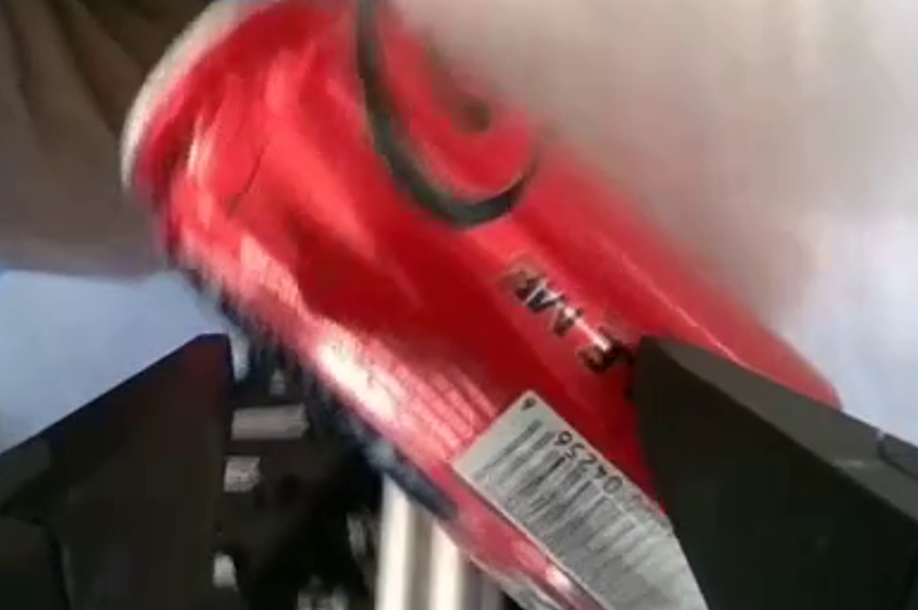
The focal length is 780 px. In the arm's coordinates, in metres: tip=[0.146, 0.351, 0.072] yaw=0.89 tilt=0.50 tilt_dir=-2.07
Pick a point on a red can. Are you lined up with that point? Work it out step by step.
Red can: at (423, 337)
Going straight down, the gripper lands at: (455, 365)
Error right in the image ~ -0.005 m
Error up in the image ~ 0.003 m
Image right, in the arm's axes = (cos(yaw), sin(yaw)) = (cos(0.89), sin(0.89)) = (0.629, 0.777)
Image up, in the arm's axes = (-sin(yaw), cos(yaw)) = (-0.777, 0.629)
Move = error right * image right + error up * image up = -0.005 * (0.629, 0.777) + 0.003 * (-0.777, 0.629) = (-0.005, -0.002) m
Target = tip + move = (0.146, 0.351) + (-0.005, -0.002) = (0.141, 0.349) m
Distance to move = sqrt((-0.005)**2 + (-0.002)**2) = 0.005 m
Lined up (within 0.02 m)? 0.005 < 0.02, so yes
